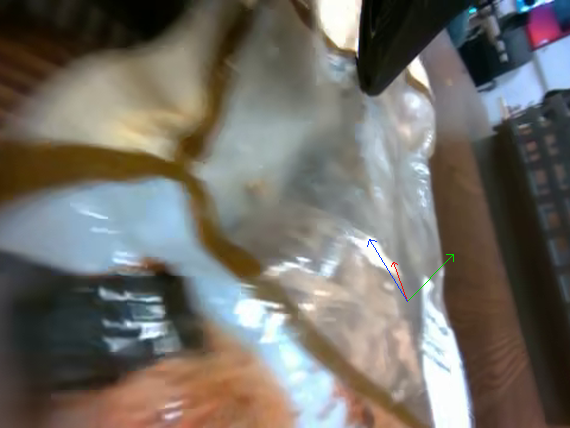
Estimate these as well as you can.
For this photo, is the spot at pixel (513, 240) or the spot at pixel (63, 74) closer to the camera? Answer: The spot at pixel (63, 74), it seems.
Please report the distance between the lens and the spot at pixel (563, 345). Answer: It's 0.385 meters away.
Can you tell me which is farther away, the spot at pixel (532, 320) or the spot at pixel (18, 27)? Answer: The spot at pixel (532, 320) is further away.
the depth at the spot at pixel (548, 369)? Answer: It's about 0.395 meters away.
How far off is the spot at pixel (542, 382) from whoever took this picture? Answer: The camera is 0.381 meters from the spot at pixel (542, 382).
